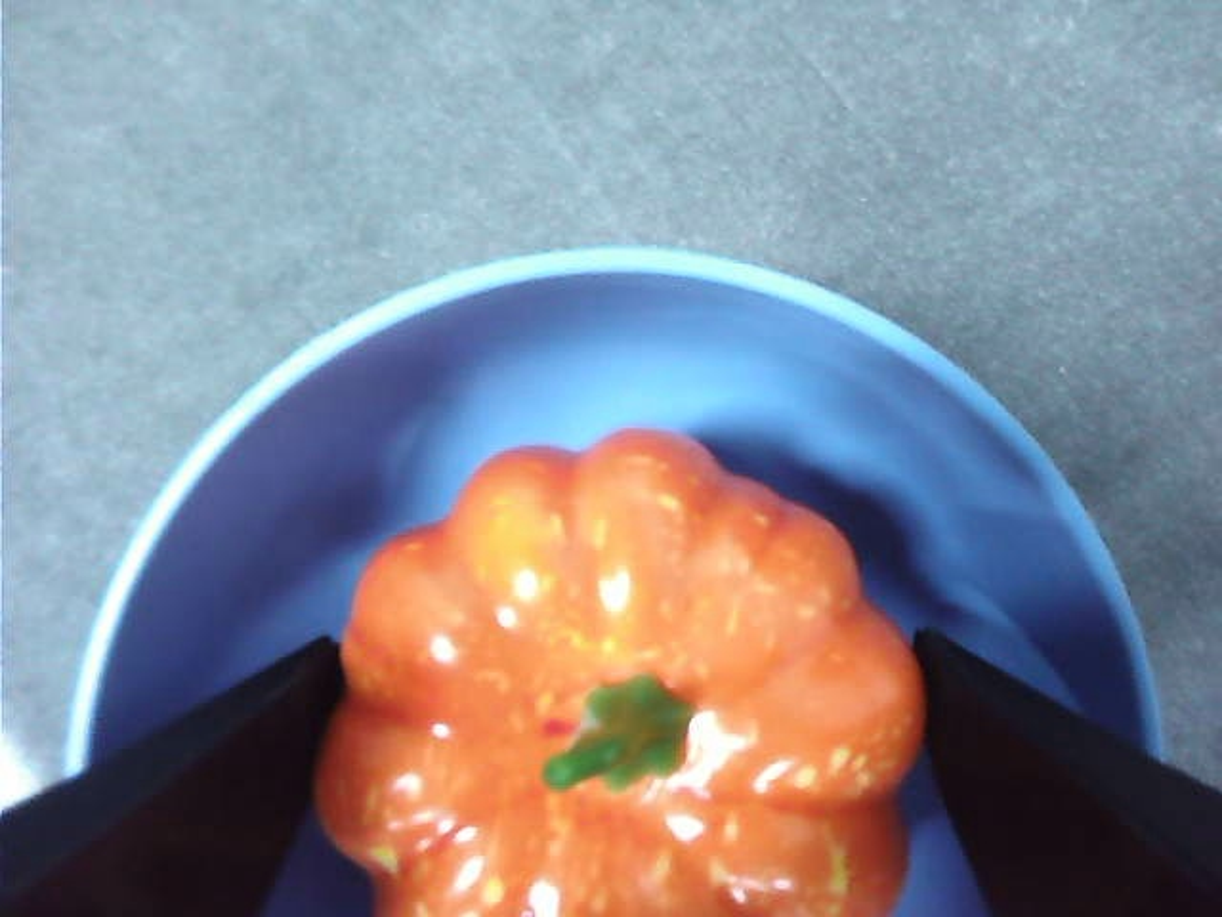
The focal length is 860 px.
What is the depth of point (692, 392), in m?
0.148
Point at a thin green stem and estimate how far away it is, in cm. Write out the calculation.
Location: (617, 732)
Edges: (583, 720), (666, 774)
Size in pixels = sqrt((666 - 583)^2 + (774 - 720)^2) = 99 px
Physical size ≈ 1.1 cm
Depth = focal length * physical size / size in pixels = 860 * 1.1 / 99 = 9.6 cm
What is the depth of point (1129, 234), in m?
0.168
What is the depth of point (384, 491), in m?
0.142
